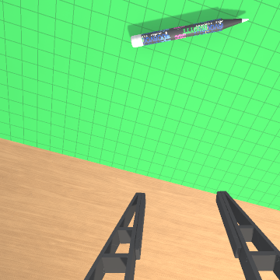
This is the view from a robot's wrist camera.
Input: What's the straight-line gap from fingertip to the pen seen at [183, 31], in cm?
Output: around 15.2 cm
